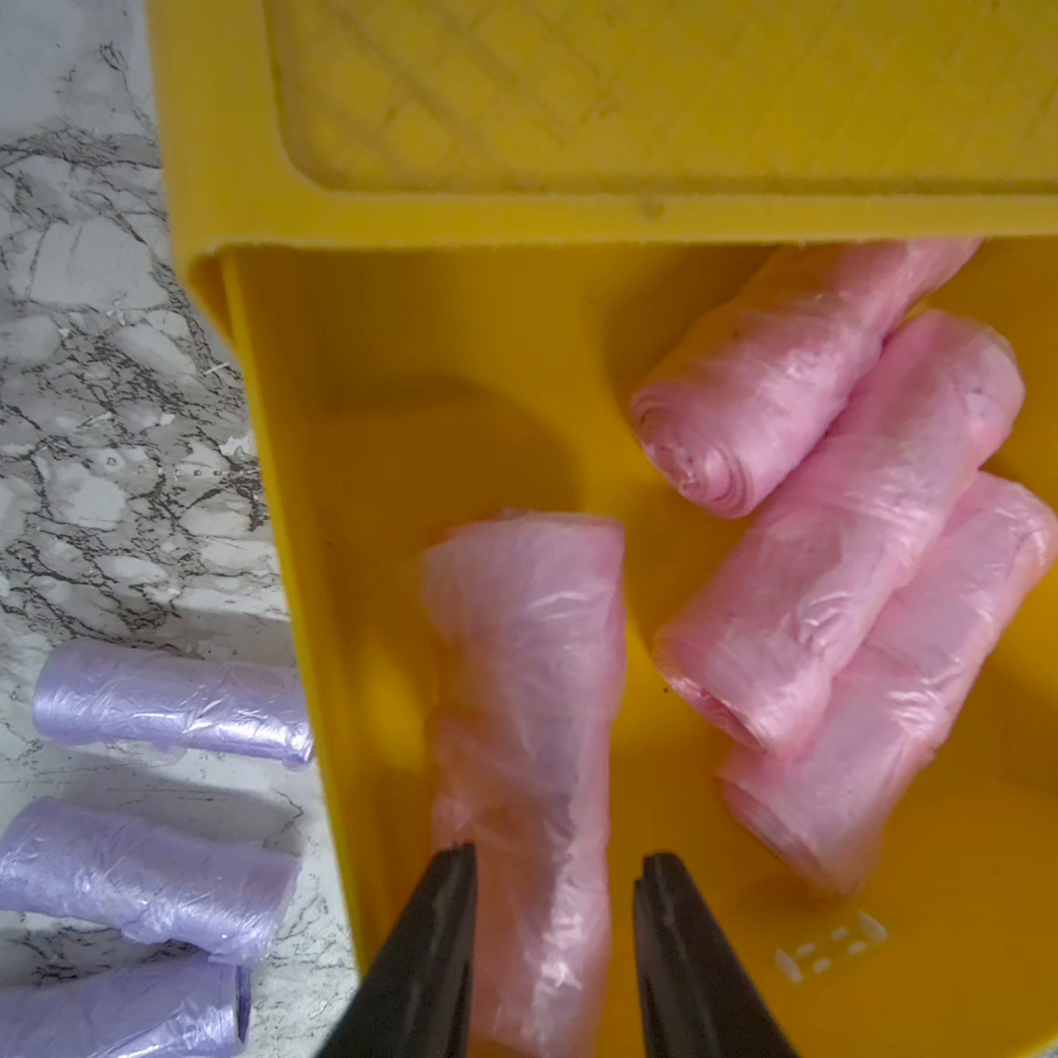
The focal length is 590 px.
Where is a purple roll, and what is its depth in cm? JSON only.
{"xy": [108, 868], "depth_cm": 21.9}
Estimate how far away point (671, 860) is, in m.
0.09
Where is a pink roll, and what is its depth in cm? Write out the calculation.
Position in the image: (736, 406)
Edge pixels: (741, 290), (852, 387)
Size in the image = sqrt((852 - 741)^2 + (387 - 290)^2) = 147 px
Physical size ≈ 3.2 cm
Depth = focal length * physical size / size in the image = 590 * 3.2 / 147 = 12.8 cm
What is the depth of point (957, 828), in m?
0.16
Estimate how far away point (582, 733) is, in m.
0.10
